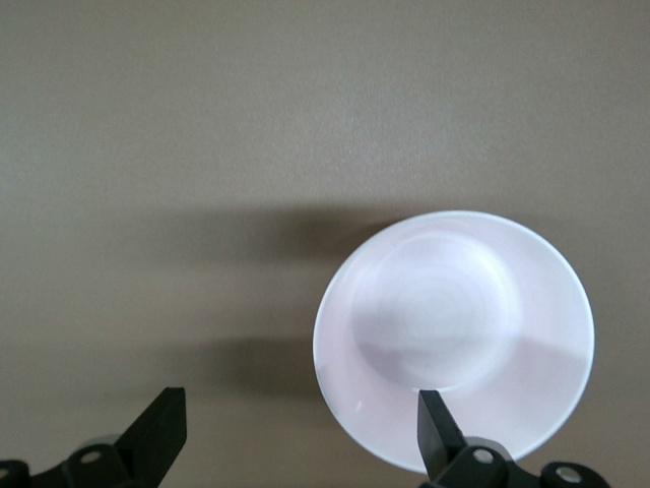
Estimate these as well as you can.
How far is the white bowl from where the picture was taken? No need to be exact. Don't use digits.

twenty-one centimetres

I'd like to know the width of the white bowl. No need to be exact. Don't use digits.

twelve centimetres

